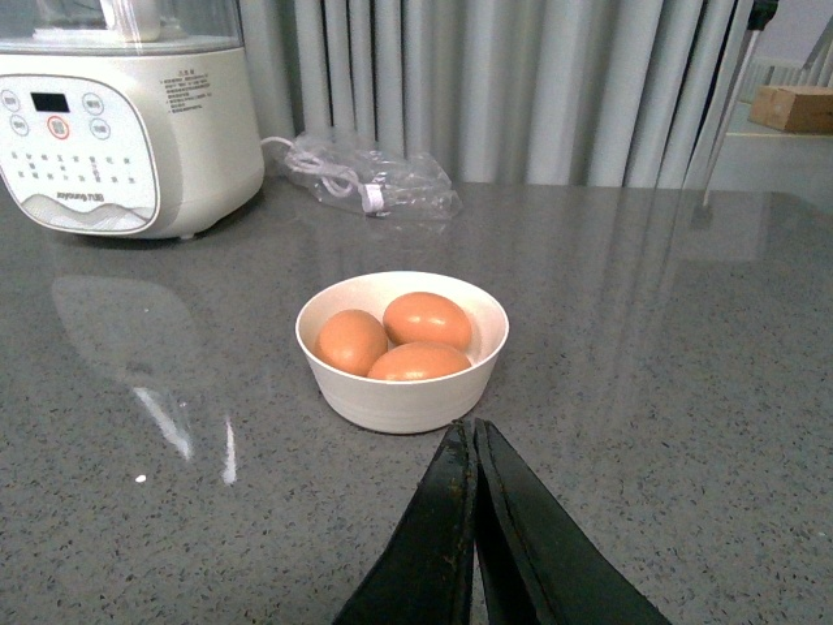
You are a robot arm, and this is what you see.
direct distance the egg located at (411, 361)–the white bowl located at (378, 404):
1.1 inches.
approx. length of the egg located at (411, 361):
1.9 inches.
